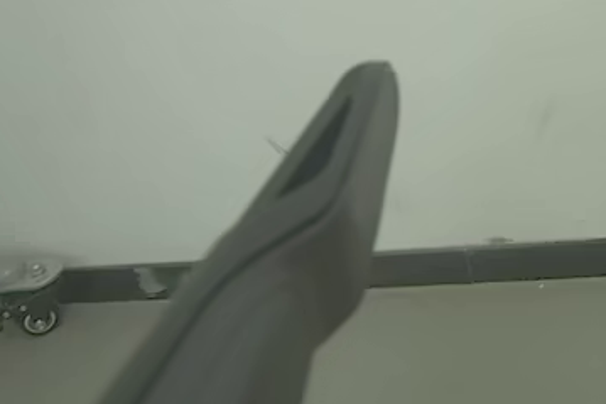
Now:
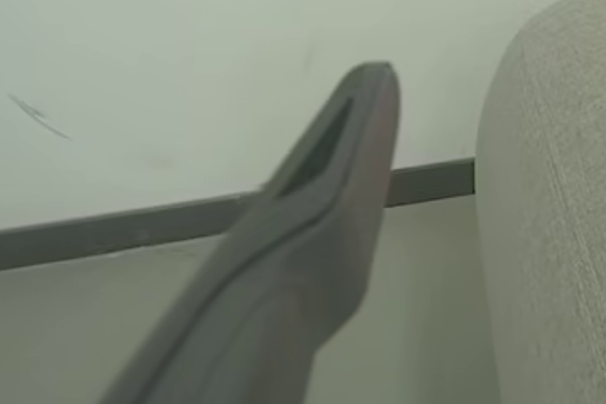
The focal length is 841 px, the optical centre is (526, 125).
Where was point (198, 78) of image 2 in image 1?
[435, 131]
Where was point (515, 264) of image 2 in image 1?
out of view
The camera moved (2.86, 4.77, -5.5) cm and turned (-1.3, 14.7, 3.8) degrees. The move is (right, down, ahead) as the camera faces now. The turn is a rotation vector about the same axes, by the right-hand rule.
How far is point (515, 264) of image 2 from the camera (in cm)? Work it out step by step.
Match in image 1: out of view, so can't triangulate
Estimated depth ~ 43.5 cm
